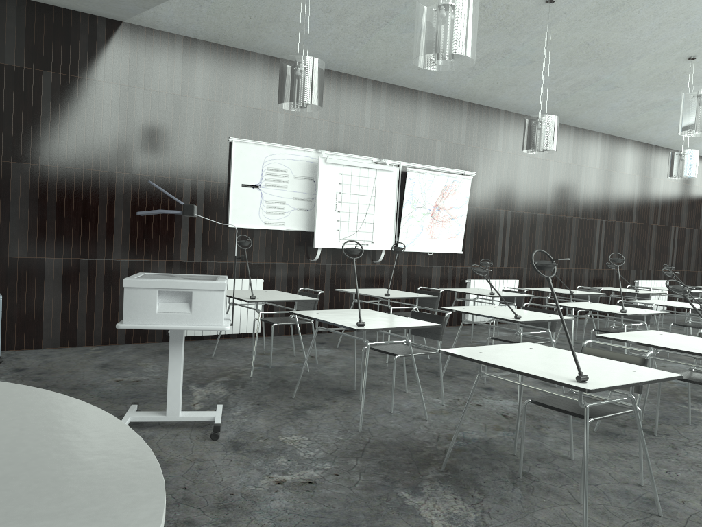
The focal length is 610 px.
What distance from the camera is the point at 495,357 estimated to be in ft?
9.87

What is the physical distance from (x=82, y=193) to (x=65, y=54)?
4.36ft

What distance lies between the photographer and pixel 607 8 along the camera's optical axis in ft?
22.5

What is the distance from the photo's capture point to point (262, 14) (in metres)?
6.28

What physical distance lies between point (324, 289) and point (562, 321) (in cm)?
513

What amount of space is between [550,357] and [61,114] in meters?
5.03

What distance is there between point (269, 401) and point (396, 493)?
1.70 m

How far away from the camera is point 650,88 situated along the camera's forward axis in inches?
355

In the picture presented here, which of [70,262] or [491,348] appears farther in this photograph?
[70,262]

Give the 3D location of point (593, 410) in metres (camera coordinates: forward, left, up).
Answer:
(3.04, -1.21, -0.73)

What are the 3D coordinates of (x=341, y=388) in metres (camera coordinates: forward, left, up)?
(4.91, 0.07, -1.00)

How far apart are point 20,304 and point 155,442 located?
3.08 metres

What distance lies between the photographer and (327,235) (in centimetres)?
728

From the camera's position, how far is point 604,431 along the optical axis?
406 centimetres

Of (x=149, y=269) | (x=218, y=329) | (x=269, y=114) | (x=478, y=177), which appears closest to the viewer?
(x=218, y=329)

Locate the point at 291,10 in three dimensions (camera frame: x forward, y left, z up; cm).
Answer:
(626, 62, 260)

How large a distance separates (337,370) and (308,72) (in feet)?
8.52

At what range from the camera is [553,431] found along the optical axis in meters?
4.03

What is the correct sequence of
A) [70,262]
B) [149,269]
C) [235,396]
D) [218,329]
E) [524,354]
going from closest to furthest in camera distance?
1. [524,354]
2. [218,329]
3. [235,396]
4. [70,262]
5. [149,269]

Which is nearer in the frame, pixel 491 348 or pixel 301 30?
pixel 491 348

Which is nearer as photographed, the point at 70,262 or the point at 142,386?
the point at 142,386

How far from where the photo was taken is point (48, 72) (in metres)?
5.74

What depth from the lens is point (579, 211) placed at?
10.3 m
